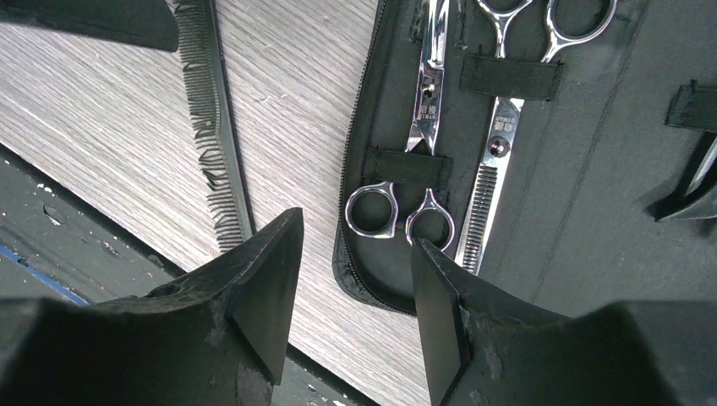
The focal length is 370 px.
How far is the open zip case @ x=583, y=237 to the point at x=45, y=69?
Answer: 29.5 cm
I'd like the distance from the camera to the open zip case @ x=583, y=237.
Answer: 17.2 cm
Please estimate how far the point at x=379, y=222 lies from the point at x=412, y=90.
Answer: 6.4 cm
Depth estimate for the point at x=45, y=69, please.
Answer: 19.9 cm
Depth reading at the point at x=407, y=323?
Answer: 21.2 cm
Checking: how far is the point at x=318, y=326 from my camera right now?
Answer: 22.2 cm
